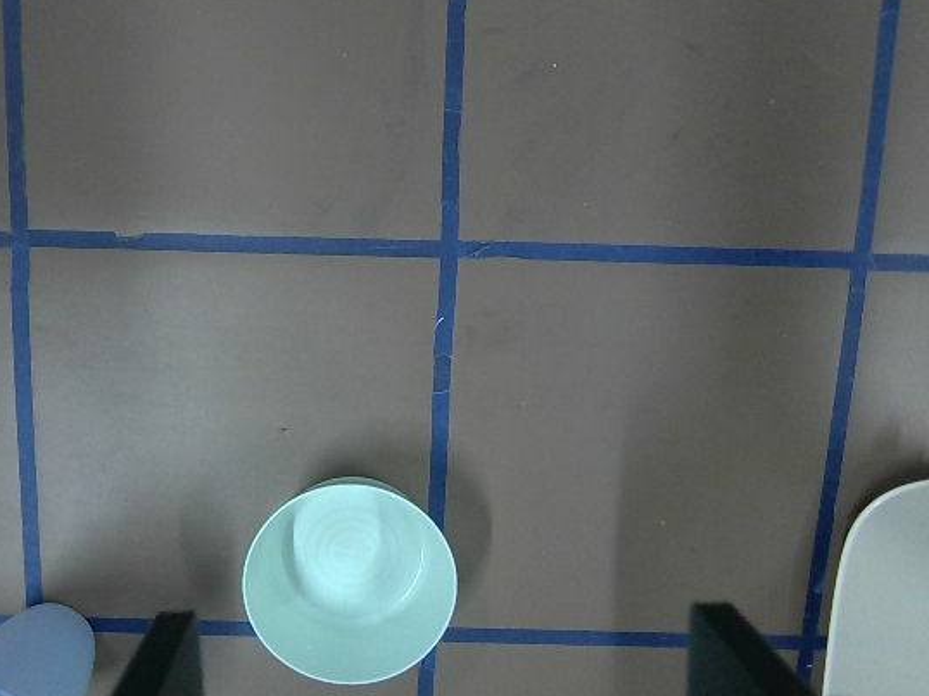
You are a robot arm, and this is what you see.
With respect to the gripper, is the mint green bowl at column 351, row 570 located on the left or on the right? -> left
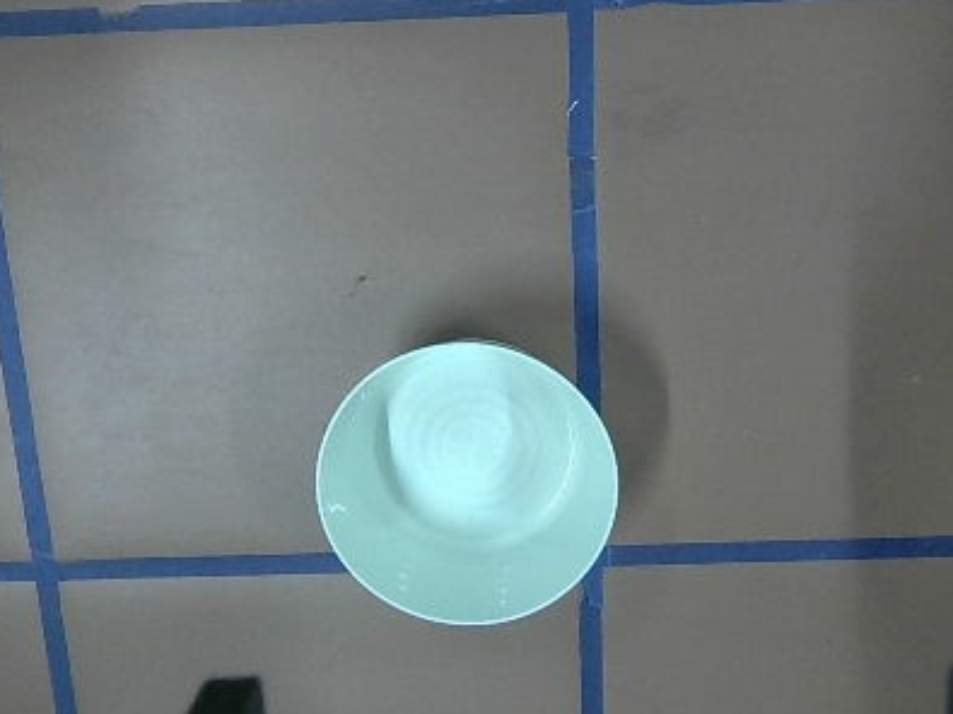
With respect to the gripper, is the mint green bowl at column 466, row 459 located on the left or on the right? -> left
